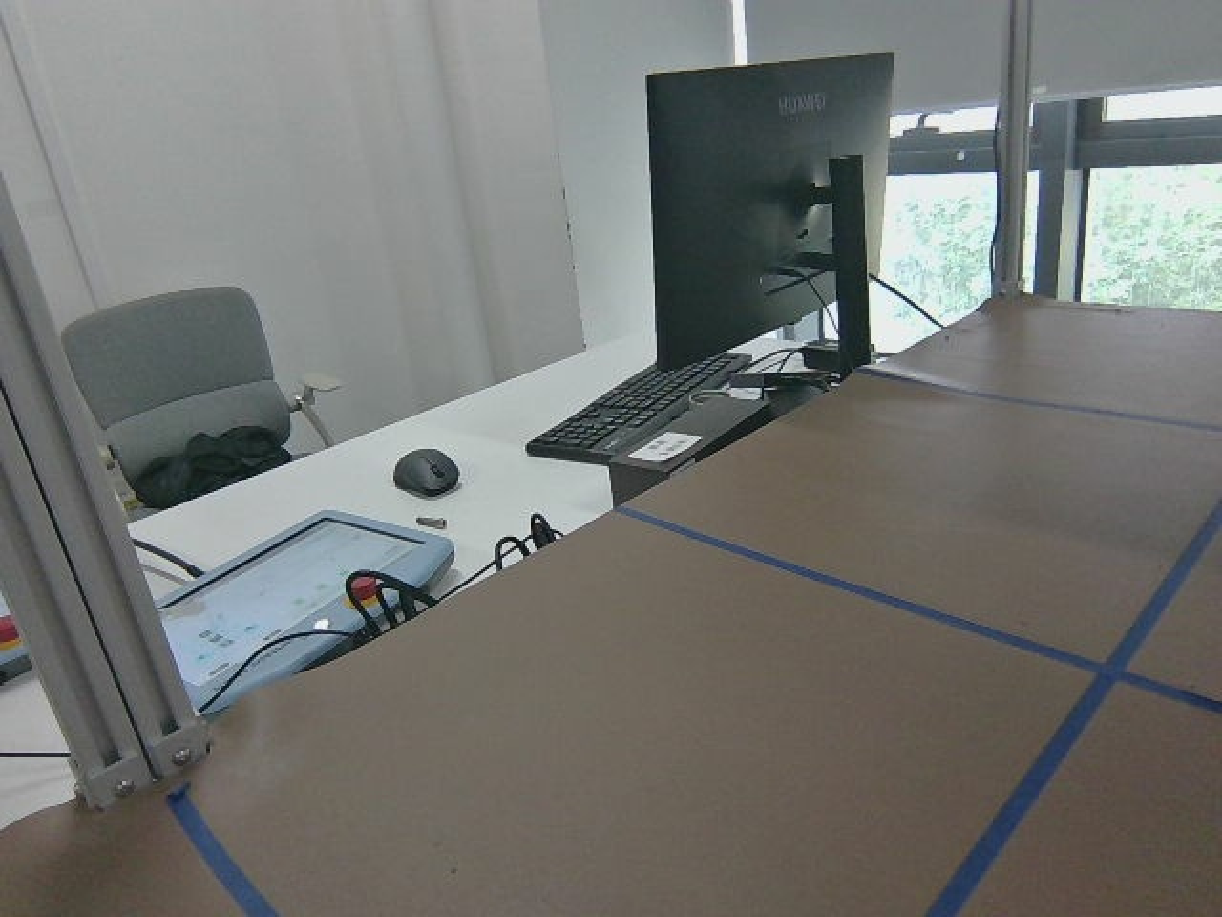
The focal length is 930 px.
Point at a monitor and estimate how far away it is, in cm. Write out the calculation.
Pixel: (718, 109)
Opposite edges: (769, 64), (779, 325)
Apparent span = sqrt((779 - 769)**2 + (325 - 64)**2) = 261 px
True span ~ 31.6 cm
Distance from the camera = focal length * true span / apparent span = 930 * 31.6 / 261 = 112.6 cm
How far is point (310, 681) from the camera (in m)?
0.623
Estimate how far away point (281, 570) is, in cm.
96.4
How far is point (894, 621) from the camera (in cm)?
60.4
